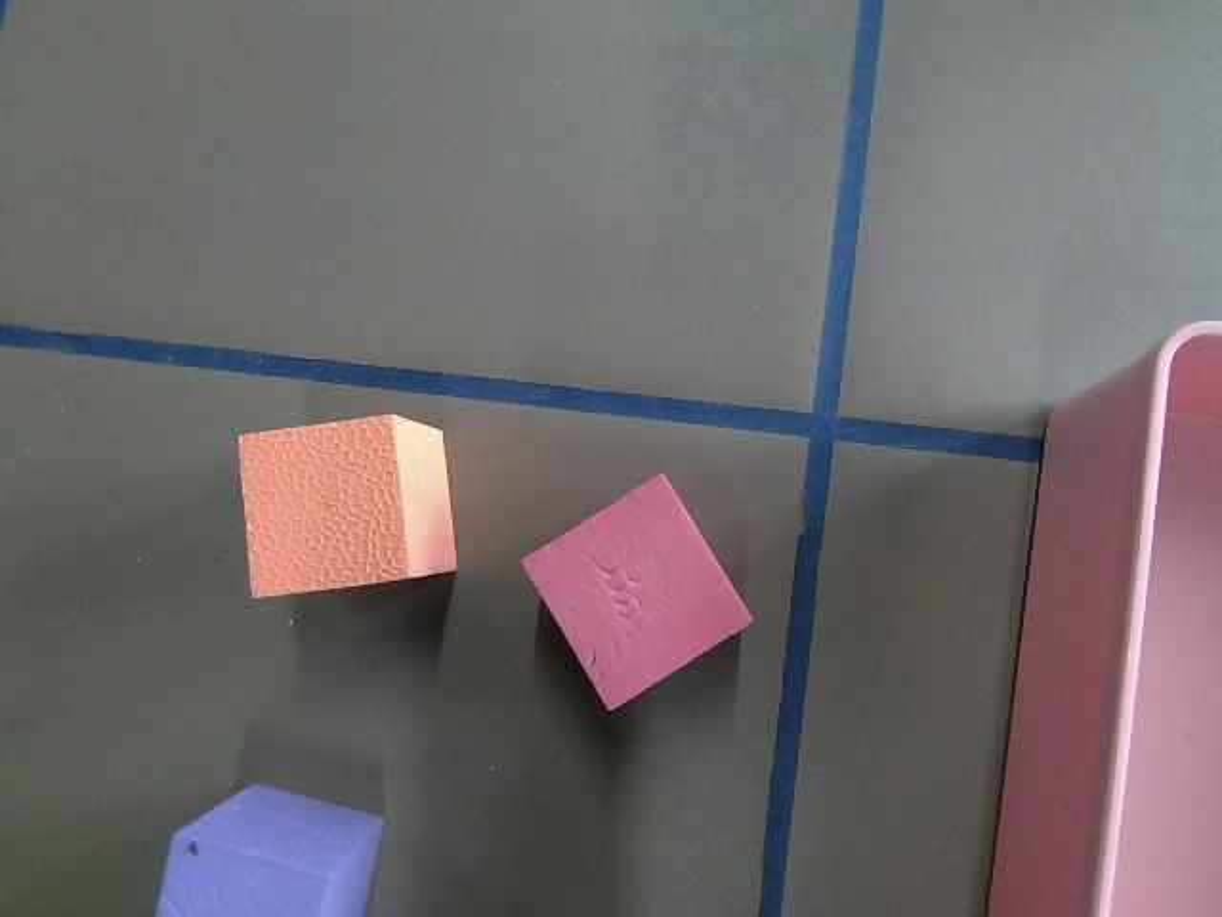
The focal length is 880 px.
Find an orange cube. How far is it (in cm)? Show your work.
Pixel: (346, 497)
Endpoints: (245, 516), (448, 490)
Size in pixels = √((448 - 245)² + (516 - 490)²) = 205 px
Real size ≈ 7.9 cm
Distance = focal length × real size / size in pixels = 880 × 7.9 / 205 = 33.9 cm
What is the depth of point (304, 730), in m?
0.376
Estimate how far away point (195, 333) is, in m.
0.392
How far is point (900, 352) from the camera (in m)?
0.364
